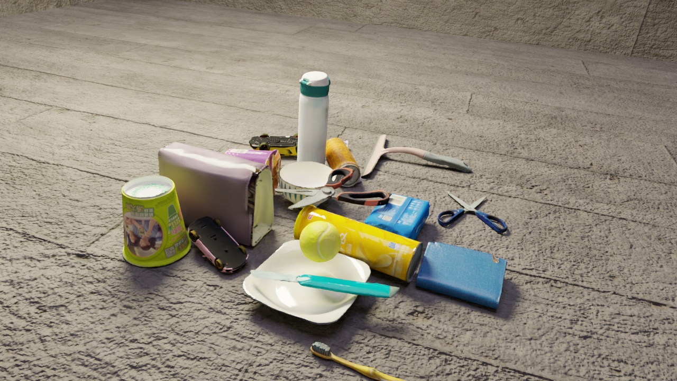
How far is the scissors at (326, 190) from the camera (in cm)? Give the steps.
Edges: (289, 206), (388, 201)
Physical size parallel to the image plane ≈ 18.1 cm
Size in the image = √((388 - 289)² + (206 - 201)²) = 99 px
Focal length ≈ 490 px
Depth = focal length × physical size / size in the image = 490 × 18.1 / 99 = 89.6 cm
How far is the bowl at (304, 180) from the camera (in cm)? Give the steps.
Edges: (279, 171), (332, 171)
Physical size parallel to the image plane ≈ 10.6 cm
Size in the image = 332 - 279 = 53 px
Depth = focal length × physical size / size in the image = 490 × 10.6 / 53 = 98.0 cm
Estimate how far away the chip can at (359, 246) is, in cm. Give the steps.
Edges: (295, 221), (419, 262)
Physical size parallel to the image plane ≈ 22.3 cm
Size in the image = √((419 - 295)² + (262 - 221)²) = 131 px
Depth = focal length × physical size / size in the image = 490 × 22.3 / 131 = 83.4 cm
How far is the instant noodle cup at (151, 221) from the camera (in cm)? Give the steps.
Edges: (155, 175), (155, 267)
Physical size parallel to the image plane ≈ 15.1 cm
Size in the image = 267 - 175 = 92 px
Depth = focal length × physical size / size in the image = 490 × 15.1 / 92 = 80.4 cm
